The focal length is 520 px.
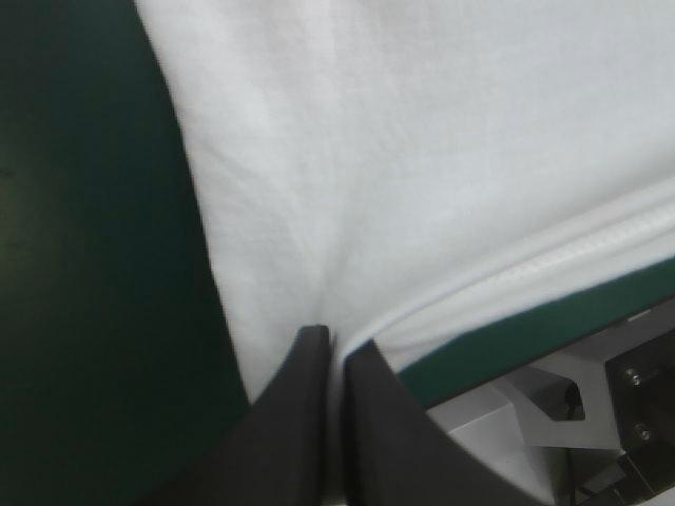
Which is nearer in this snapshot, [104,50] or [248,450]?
[248,450]

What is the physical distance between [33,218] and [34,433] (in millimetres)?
67

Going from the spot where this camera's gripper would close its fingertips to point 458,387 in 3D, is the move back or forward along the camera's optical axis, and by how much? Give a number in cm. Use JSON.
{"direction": "forward", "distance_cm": 6.7}

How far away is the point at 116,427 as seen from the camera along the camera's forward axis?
0.530ft

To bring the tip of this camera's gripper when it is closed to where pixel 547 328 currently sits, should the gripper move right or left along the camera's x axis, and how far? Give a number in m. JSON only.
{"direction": "right", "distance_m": 0.075}

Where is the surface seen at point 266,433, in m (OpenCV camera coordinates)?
(-0.010, 0.030, 0.075)

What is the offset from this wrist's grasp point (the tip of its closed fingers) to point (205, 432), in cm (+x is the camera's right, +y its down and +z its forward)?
(-4.3, 3.5, 4.9)

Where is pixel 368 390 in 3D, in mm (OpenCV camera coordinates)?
(6, 27, 88)

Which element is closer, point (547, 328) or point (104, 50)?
point (104, 50)

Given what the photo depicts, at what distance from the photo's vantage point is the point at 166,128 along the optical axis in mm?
138

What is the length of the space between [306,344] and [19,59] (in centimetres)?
9.7

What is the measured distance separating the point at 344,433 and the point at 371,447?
2.9cm

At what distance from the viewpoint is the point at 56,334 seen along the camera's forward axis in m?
0.15

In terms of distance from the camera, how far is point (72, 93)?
0.13 meters

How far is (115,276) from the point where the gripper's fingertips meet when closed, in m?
0.07

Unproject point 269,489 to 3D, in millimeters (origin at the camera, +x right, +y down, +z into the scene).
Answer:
(-7, 30, 61)

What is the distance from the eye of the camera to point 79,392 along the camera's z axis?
0.510 ft

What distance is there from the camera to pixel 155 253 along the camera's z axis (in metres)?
0.15

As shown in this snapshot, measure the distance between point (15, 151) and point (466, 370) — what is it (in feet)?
0.51

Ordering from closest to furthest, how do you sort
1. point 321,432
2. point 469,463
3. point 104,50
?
point 469,463 < point 321,432 < point 104,50

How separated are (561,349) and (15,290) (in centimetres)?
17.8

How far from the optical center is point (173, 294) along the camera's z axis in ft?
0.50

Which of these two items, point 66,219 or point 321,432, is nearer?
point 321,432

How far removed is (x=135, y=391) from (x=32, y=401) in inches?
1.11

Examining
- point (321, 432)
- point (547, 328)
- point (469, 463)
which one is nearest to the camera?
point (469, 463)

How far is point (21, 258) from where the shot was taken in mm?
140

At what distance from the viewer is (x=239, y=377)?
0.546ft
